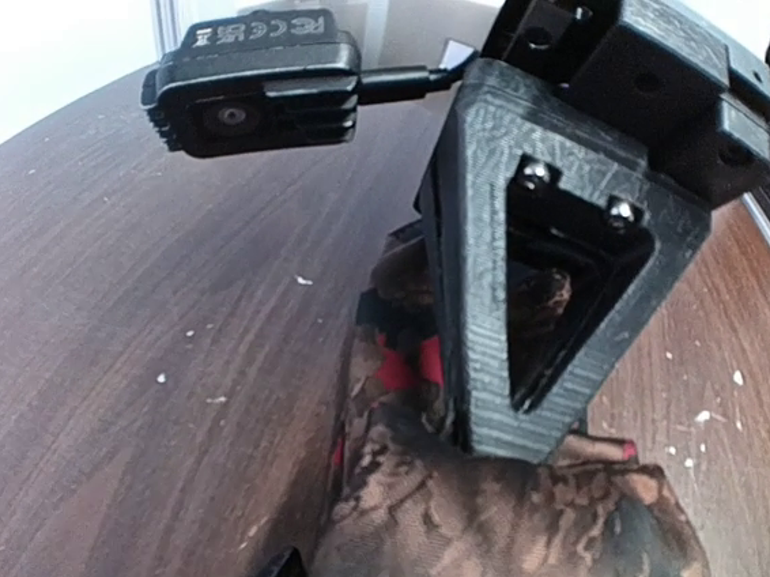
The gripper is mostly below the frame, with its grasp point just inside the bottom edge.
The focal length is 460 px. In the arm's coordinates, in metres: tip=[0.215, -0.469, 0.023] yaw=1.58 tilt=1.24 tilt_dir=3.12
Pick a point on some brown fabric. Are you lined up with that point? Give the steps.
Brown fabric: at (449, 549)
Going straight down, the gripper lands at: (448, 575)
Error right in the picture ≈ -0.003 m
Error up in the picture ≈ -0.007 m (as if seen from straight overhead; perspective puts the point's pixel above the landing spot)
Picture right, in the arm's axes = (cos(yaw), sin(yaw)) = (cos(1.58), sin(1.58)) = (-0.009, 1.000)
Picture up, in the arm's axes = (-sin(yaw), cos(yaw)) = (-1.000, -0.009)
Move = error right · picture right + error up · picture up = -0.003 · (-0.009, 1.000) + (-0.007) · (-1.000, -0.009) = (0.007, -0.003) m
New position = tip + move = (0.215, -0.469) + (0.007, -0.003) = (0.222, -0.472) m
Distance to move = √(0.007² + (-0.003)²) = 0.008 m
Lined up (within 0.02 m)? 0.008 < 0.02, so yes
